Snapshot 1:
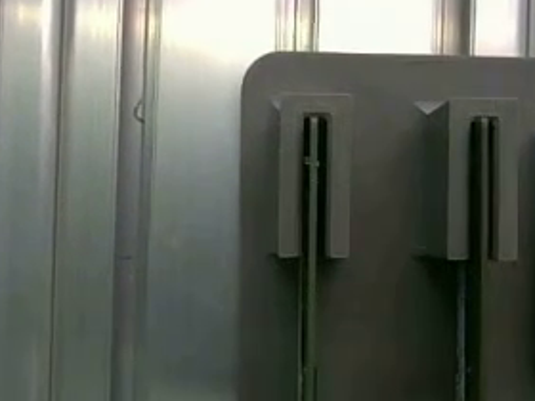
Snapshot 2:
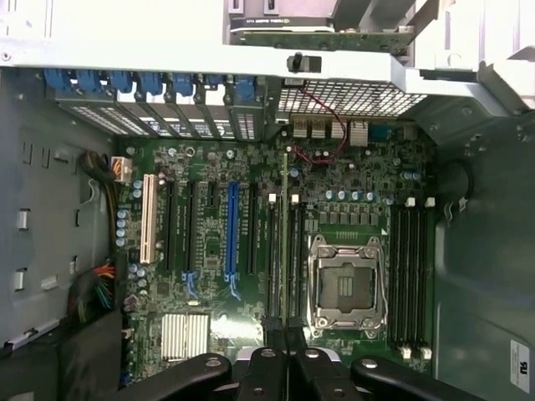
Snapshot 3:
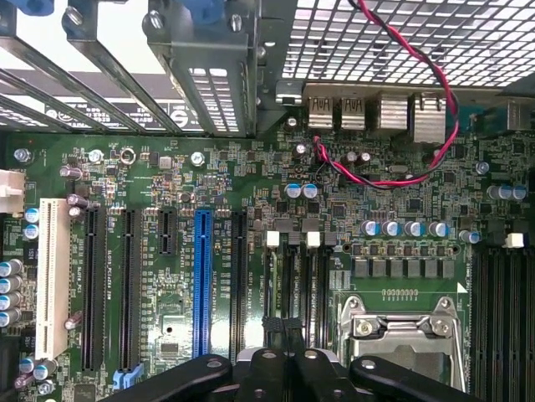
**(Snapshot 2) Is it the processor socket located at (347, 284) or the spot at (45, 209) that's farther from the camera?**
The processor socket located at (347, 284)

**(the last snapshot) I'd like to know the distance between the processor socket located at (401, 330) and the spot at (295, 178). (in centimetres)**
About 10.7 centimetres

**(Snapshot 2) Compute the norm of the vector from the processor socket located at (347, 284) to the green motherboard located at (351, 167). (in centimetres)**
About 11.7 centimetres

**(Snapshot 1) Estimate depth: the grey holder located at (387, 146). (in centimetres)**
About 18.4 centimetres

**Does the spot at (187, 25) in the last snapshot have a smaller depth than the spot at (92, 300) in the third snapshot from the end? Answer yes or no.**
Yes

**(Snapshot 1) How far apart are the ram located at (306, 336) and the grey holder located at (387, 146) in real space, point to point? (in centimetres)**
About 5.1 centimetres

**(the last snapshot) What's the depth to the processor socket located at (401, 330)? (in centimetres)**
About 18.9 centimetres

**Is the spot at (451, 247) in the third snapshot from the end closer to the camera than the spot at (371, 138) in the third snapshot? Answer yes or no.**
Yes

